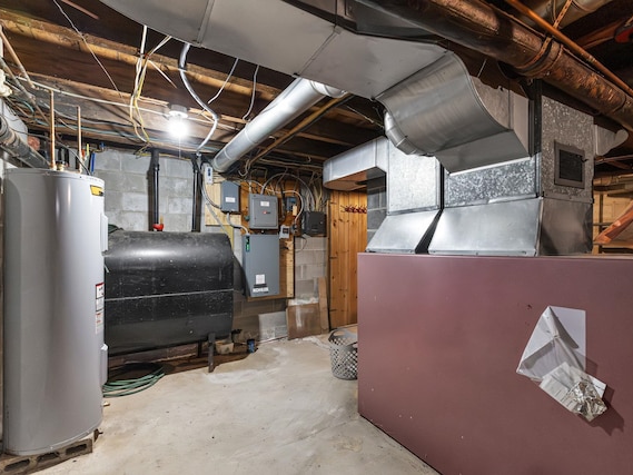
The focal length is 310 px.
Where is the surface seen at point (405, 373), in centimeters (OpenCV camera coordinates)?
(55, 83, 190)

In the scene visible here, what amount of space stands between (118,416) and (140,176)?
2.23 meters

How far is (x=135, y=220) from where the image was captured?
3337mm

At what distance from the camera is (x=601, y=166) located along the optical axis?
358 centimetres

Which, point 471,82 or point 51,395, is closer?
point 471,82

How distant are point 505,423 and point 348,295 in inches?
126

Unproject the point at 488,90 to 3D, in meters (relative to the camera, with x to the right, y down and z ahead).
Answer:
(0.78, -0.66, 1.38)

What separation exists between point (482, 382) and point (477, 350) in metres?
0.14

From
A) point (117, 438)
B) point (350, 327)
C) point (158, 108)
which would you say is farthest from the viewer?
point (350, 327)

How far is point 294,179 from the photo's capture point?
13.6 feet

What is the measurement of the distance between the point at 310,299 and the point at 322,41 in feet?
11.4

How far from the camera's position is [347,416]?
226 cm

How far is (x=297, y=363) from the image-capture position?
10.7ft

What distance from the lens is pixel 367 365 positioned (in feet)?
7.25

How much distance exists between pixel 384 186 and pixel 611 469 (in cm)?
265

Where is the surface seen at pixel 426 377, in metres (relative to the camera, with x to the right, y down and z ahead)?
(0.63, 0.79, 1.76)

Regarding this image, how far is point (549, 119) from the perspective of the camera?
1552 millimetres

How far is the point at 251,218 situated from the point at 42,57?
2135 mm

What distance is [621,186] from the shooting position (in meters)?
3.69

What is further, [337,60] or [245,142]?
[245,142]

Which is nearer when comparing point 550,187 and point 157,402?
point 550,187

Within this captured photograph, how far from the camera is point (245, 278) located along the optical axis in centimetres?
372

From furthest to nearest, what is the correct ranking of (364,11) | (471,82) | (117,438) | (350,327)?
(350,327) → (117,438) → (471,82) → (364,11)
